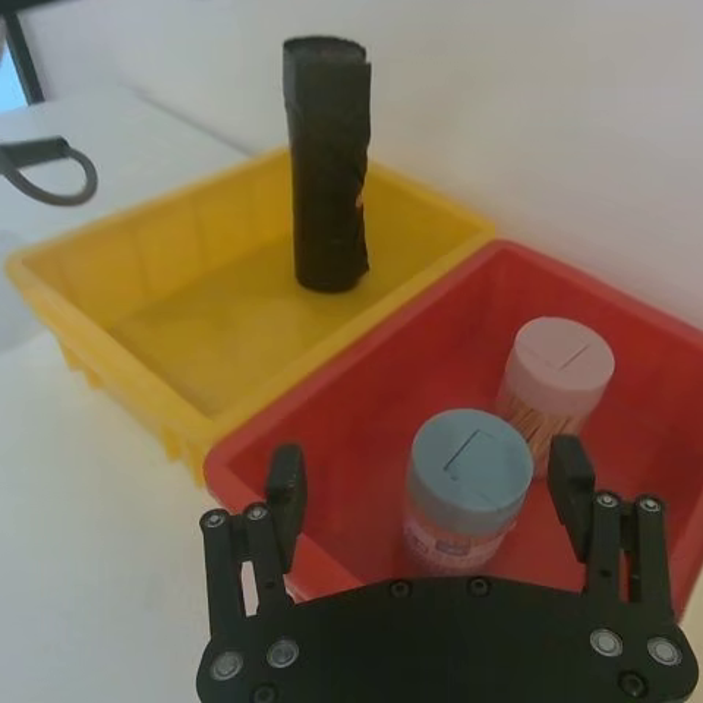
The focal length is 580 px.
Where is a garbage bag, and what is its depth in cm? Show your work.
Location: (330, 163)
Endpoints: (327, 37), (327, 292)
Size in the image = 292 - 37 = 255 px
Real size ≈ 16.3 cm
Depth = focal length · real size / size in the image = 580 · 16.3 / 255 = 37.1 cm
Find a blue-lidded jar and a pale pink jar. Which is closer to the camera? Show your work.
Blue-lidded jar: pixel (470, 469), depth ≈ 22.6 cm
Pale pink jar: pixel (558, 368), depth ≈ 27.1 cm
Compare the depths: 22.6 < 27.1
Closer to the camera: blue-lidded jar
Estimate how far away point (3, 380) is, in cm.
33.9
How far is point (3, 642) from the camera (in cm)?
24.7
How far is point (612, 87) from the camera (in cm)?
33.3
